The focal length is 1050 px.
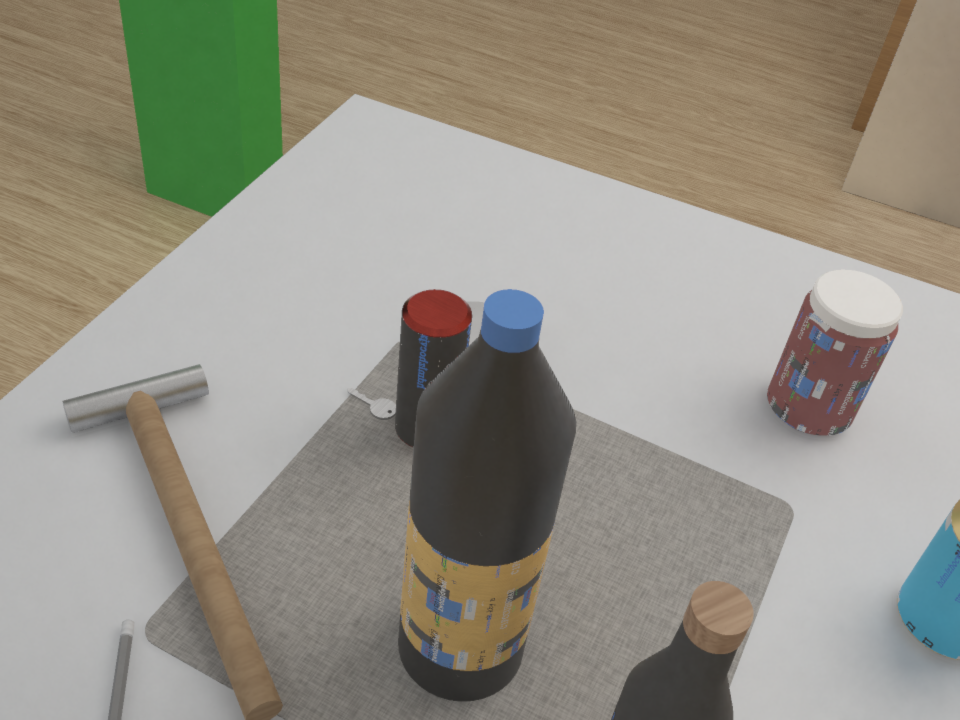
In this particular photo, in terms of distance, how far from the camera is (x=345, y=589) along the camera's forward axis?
0.758 m

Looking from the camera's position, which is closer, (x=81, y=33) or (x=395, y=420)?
(x=395, y=420)

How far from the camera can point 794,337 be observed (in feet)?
2.897

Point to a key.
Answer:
(377, 405)

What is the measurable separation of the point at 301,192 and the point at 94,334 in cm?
28.1

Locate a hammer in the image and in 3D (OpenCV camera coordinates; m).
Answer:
(186,521), at (-0.211, 0.116, 0.757)

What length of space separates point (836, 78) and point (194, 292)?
2361 mm

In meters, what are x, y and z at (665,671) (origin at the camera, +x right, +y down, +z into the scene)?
(0.095, 0.159, 0.536)

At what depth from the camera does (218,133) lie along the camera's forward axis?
1.996m

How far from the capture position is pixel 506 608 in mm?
635

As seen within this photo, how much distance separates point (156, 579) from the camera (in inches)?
29.56

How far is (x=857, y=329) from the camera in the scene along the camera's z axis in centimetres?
83.1

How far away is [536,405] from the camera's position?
0.540 meters

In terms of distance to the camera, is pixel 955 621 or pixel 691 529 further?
pixel 691 529

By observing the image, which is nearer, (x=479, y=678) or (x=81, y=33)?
(x=479, y=678)

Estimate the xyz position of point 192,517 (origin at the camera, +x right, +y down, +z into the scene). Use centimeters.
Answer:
(-20.8, 11.4, 76.0)

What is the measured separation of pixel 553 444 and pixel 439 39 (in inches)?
95.52

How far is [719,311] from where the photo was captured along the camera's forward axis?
3.378 ft

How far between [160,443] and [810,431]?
54.1 cm
